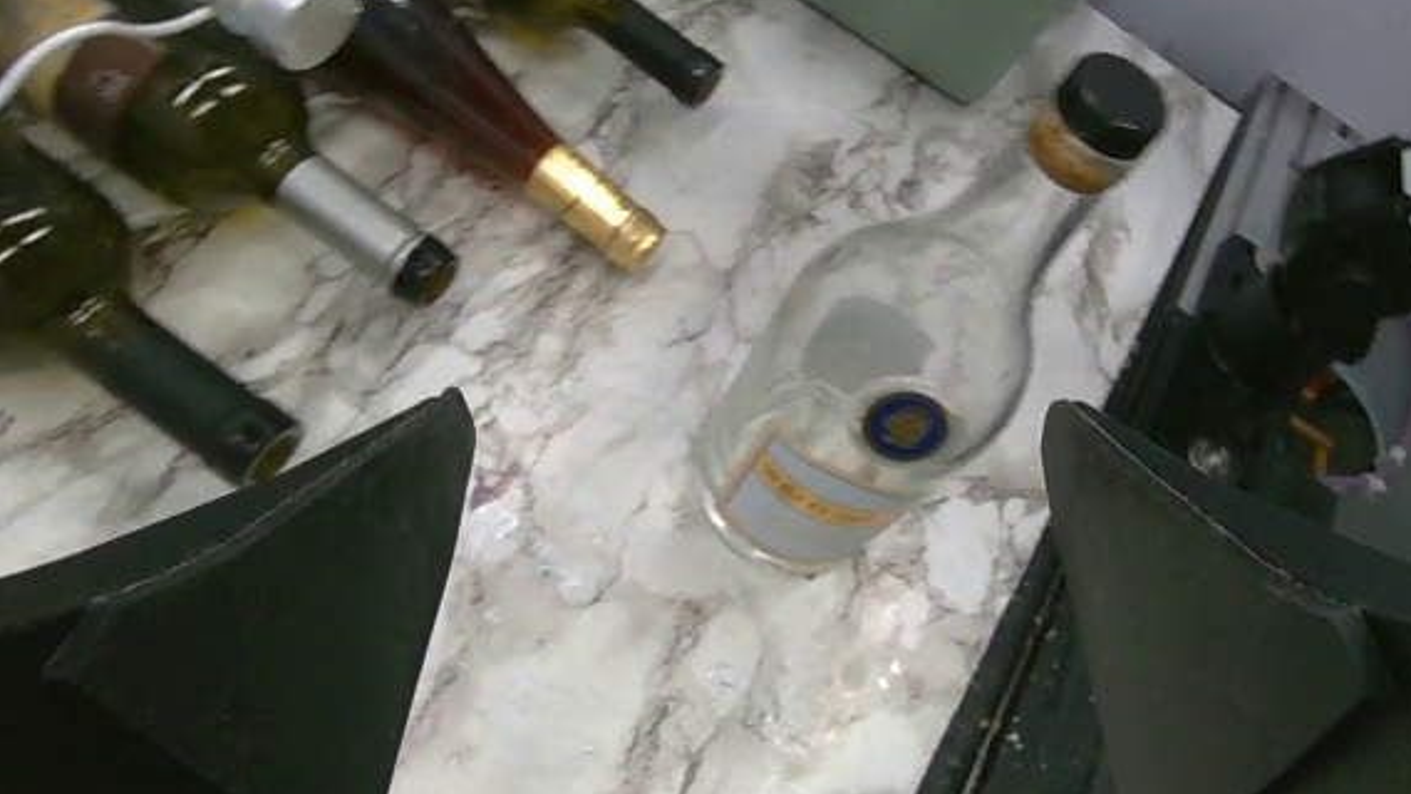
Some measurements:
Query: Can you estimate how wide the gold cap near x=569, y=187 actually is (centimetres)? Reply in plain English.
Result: Close to 2.7 cm.
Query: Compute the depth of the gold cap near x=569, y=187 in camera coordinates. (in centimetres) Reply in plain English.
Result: The gold cap near x=569, y=187 sits about 44.0 cm away.
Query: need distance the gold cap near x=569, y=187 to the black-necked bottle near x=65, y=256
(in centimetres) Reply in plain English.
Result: 18.9 cm or so.
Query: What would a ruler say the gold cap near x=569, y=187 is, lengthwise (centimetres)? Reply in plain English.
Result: Roughly 6.5 cm.
